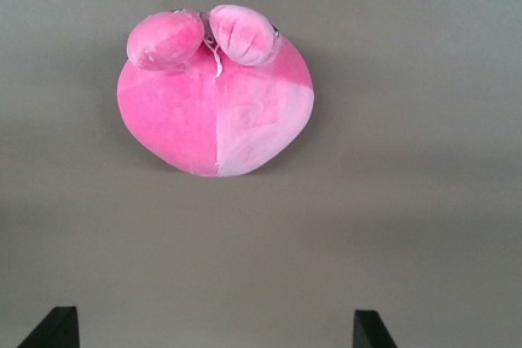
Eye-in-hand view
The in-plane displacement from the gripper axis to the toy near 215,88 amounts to 1 inch to the left and 3 inches up.
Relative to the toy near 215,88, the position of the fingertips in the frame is lower.
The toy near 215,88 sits 9 inches from the gripper's fingertips.
